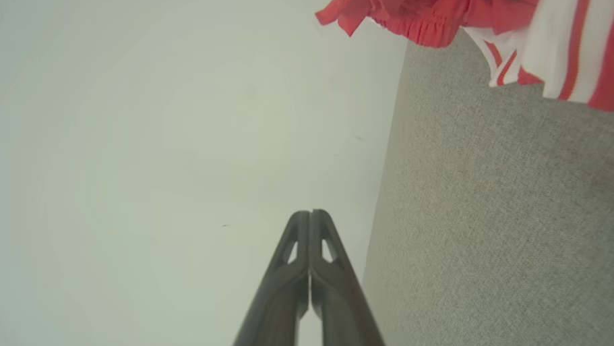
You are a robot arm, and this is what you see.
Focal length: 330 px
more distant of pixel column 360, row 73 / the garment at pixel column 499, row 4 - pixel column 360, row 73
